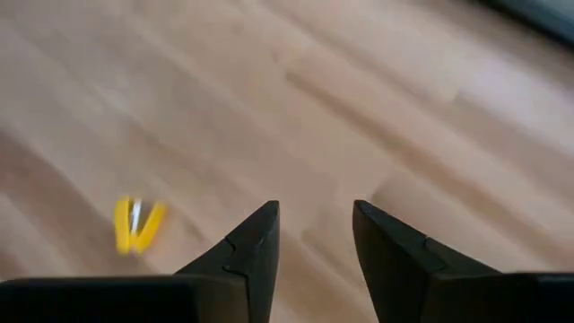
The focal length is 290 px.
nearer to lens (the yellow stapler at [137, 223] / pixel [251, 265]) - pixel [251, 265]
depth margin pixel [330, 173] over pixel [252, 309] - 15.3 centimetres
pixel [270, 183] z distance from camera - 22.0 centimetres
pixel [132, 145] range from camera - 23.9 centimetres
